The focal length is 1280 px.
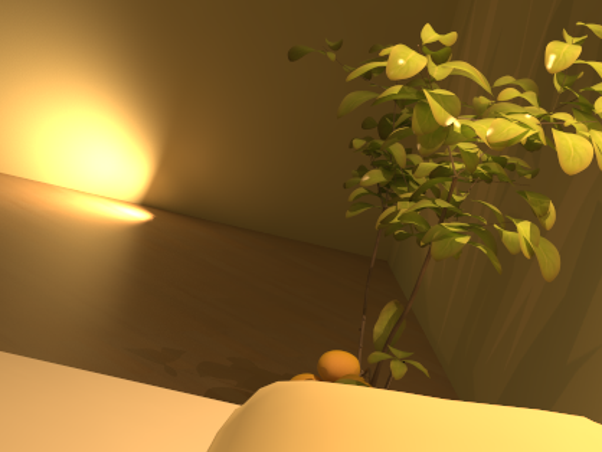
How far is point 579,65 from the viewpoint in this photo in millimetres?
2868

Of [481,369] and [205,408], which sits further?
[481,369]

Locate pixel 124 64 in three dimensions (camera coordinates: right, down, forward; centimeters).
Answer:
(-60, -55, 431)

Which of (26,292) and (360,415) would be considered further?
(26,292)

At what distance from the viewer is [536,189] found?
2.97 m

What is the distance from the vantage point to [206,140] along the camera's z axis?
4392 mm

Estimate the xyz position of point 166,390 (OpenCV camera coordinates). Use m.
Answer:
(-0.17, 0.21, 1.61)

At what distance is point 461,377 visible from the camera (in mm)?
3212

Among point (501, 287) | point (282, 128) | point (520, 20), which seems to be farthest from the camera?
point (282, 128)

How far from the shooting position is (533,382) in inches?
105

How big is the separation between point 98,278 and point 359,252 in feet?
4.38

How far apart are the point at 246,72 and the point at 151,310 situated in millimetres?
1335

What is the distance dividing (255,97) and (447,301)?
119cm

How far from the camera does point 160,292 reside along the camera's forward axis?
343 centimetres

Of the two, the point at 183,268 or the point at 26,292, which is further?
the point at 183,268

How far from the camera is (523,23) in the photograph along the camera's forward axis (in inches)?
135

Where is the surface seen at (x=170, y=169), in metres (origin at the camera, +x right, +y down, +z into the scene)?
(-0.45, -0.20, 4.41)

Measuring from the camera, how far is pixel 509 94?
164 centimetres

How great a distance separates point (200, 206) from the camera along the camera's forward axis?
444 cm

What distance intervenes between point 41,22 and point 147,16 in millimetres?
361

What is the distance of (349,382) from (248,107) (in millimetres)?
2754

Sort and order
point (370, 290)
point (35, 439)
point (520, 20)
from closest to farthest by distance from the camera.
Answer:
point (35, 439) < point (520, 20) < point (370, 290)

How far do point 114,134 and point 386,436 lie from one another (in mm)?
3301
